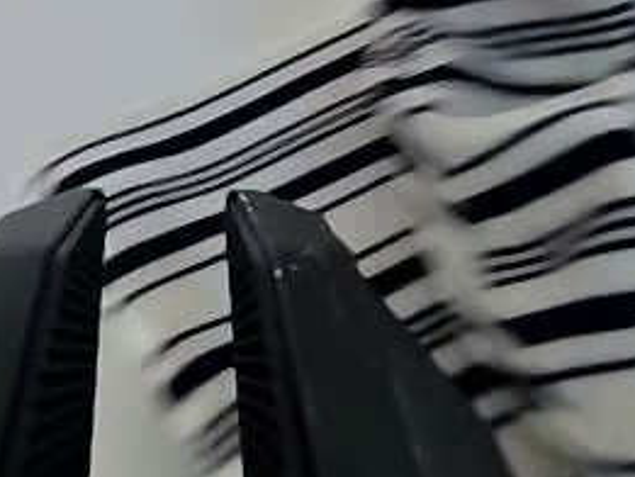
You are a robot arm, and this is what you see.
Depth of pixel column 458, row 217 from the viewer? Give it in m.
0.133
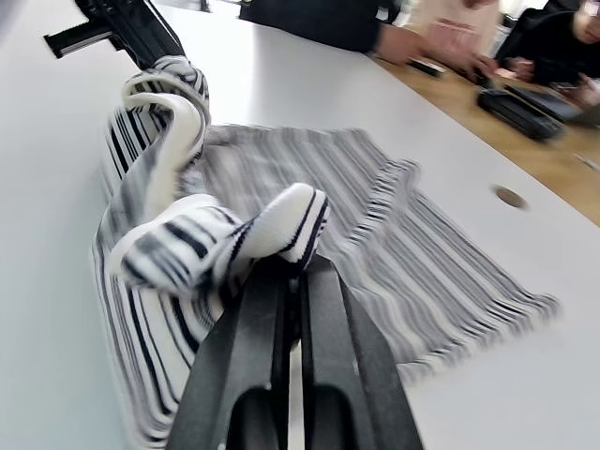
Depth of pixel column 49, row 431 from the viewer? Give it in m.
0.125
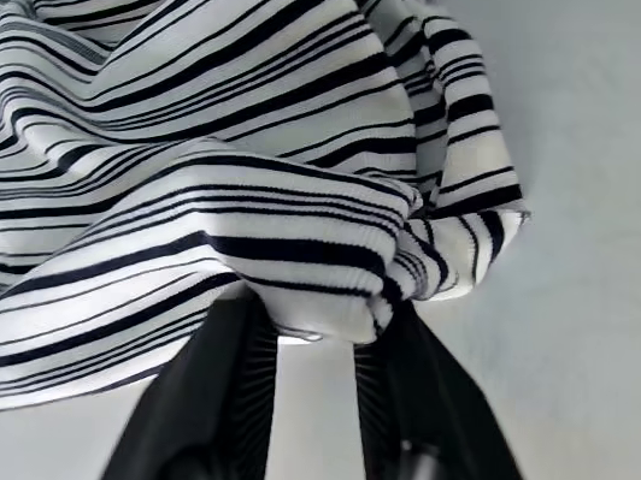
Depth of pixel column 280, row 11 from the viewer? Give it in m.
0.143
